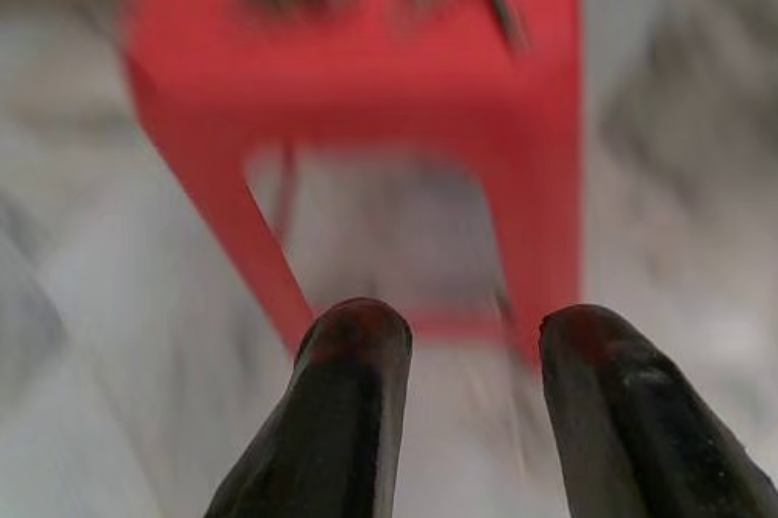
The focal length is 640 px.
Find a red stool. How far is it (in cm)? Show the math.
Location: (228, 81)
Opposite edges: (153, 141), (577, 141)
Apparent size = 577 − 153 = 424 px
Real size ≈ 24.9 cm
Depth = focal length × real size ÷ apparent size = 640 × 24.9 ÷ 424 = 37.6 cm
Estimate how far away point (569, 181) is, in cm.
41.0
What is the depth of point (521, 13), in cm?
33.8
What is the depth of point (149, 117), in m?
0.36
